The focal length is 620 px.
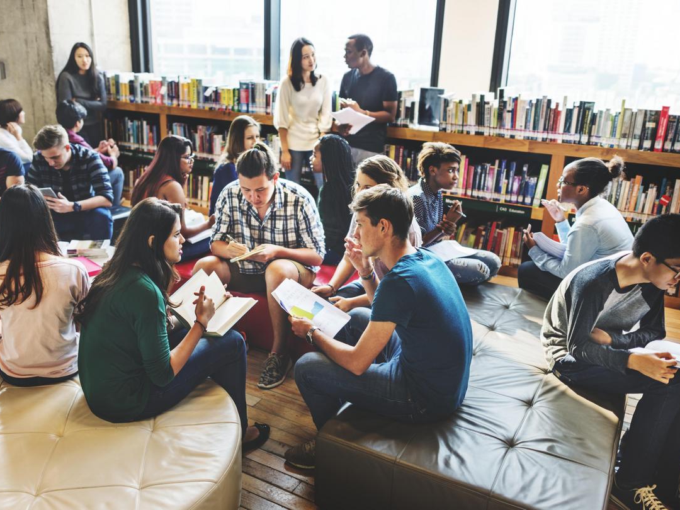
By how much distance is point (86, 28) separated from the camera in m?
6.34

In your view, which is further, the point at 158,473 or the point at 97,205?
the point at 97,205

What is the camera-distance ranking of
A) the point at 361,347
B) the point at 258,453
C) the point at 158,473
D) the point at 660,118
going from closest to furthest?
the point at 158,473
the point at 361,347
the point at 258,453
the point at 660,118

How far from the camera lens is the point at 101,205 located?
165 inches

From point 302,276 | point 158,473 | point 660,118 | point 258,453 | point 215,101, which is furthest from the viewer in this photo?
point 215,101

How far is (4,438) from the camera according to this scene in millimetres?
1903

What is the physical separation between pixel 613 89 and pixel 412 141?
1561 millimetres

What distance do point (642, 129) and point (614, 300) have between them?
2298 mm

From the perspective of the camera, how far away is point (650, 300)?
2.36 meters

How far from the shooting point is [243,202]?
10.9 ft

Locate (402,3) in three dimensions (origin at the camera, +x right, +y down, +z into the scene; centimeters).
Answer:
(53, -216, 533)

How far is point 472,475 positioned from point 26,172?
453 centimetres

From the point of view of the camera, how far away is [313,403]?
2336mm

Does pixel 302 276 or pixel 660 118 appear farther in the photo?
pixel 660 118

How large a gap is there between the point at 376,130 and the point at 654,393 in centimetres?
304

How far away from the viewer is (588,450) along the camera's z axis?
2.09 m

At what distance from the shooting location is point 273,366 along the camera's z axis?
10.3 ft

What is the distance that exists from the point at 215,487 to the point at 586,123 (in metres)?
3.60

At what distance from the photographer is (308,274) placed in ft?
10.6

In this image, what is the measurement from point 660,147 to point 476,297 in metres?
1.84

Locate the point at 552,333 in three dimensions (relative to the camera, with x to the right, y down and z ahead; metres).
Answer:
(0.86, 0.32, 2.56)

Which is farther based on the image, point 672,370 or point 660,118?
point 660,118

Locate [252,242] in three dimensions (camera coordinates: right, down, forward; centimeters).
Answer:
(-48, -7, 335)
